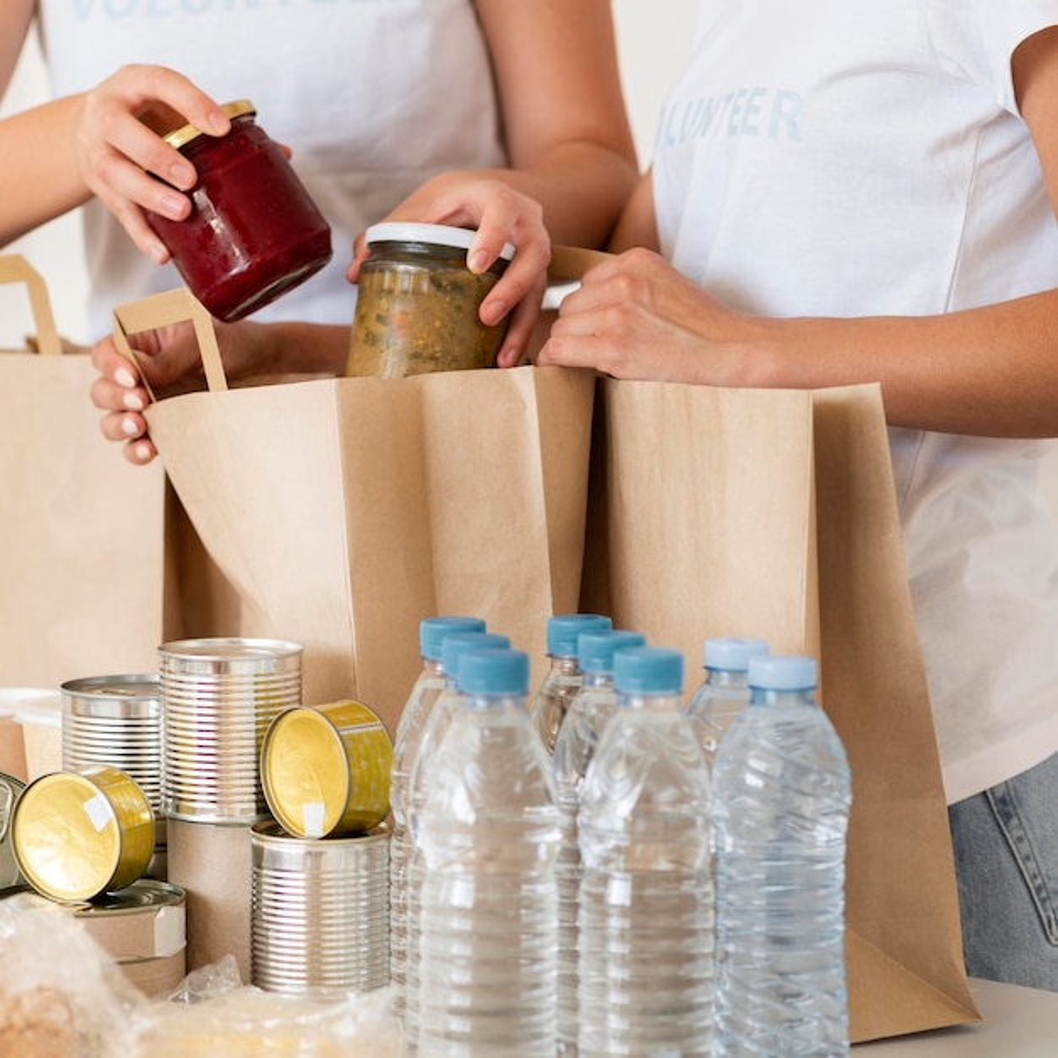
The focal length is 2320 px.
Q: what is distance of the ribbed plastic bottle seen at 568,805 to the camera
A. 0.41 metres B. 0.58 metres C. 0.84 metres D. 1.20 metres
A: D
Q: Of the plastic water bottle seen at 414,812 and the glass jar with red contents seen at 242,218, which sits deeper in the scene?
A. the plastic water bottle B. the glass jar with red contents
A: B
Q: how about the brown paper bag seen at 815,594, is it farther than 3 metres from the camera
A. Yes B. No
A: B
Q: What's the depth to point 1025,14?
A. 5.77 metres B. 1.30 metres C. 0.61 metres D. 2.73 metres
A: B
Q: Given 3 metres, is point 49,435 nearer the camera than that?
A. Yes B. No
A: A
